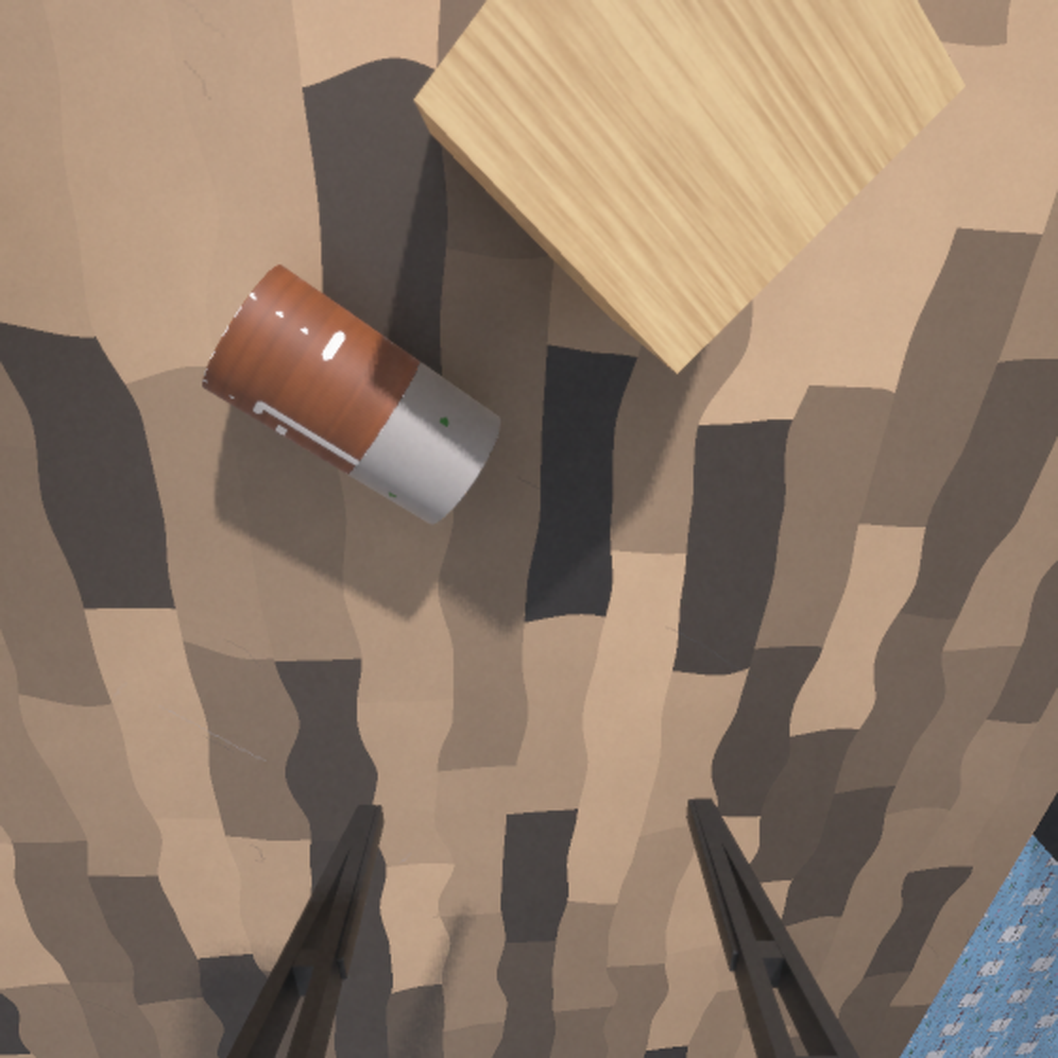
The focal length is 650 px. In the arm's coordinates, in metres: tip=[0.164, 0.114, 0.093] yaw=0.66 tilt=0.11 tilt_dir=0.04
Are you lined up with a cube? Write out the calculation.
Cube: at (682, 136)
Going straight down, the gripper lands at: (503, 549)
Gap right in the picture: about 0.028 m
Gap up in the picture: about 0.104 m
Picture right, in the arm's axes = (cos(yaw), sin(yaw)) = (cos(0.66), sin(0.66)) = (0.790, 0.613)
Picture up, in the arm's axes = (-sin(yaw), cos(yaw)) = (-0.613, 0.790)
Move = gap right * picture right + gap up * picture up = 0.028 * (0.790, 0.613) + 0.104 * (-0.613, 0.790) = (-0.042, 0.099) m
Target = tip + move = (0.164, 0.114) + (-0.042, 0.099) = (0.122, 0.213) m
Length of the move = sqrt((-0.042)^2 + 0.099^2) = 0.108 m
Lined up (within 0.02 m)? 0.108 >= 0.02, so no
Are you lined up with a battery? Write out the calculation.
Battery: at (350, 397)
Going straight down, the gripper lands at: (503, 549)
Gap right in the picture: about -0.034 m
Gap up in the picture: about 0.058 m
Picture right, in the arm's axes = (cos(yaw), sin(yaw)) = (cos(0.66), sin(0.66)) = (0.790, 0.613)
Picture up, in the arm's axes = (-sin(yaw), cos(yaw)) = (-0.613, 0.790)
Move = gap right * picture right + gap up * picture up = -0.034 * (0.790, 0.613) + 0.058 * (-0.613, 0.790) = (-0.062, 0.025) m
Target = tip + move = (0.164, 0.114) + (-0.062, 0.025) = (0.102, 0.139) m
Length of the move = sqrt((-0.062)^2 + 0.025^2) = 0.067 m
Lined up (within 0.02 m)? 0.067 >= 0.02, so no
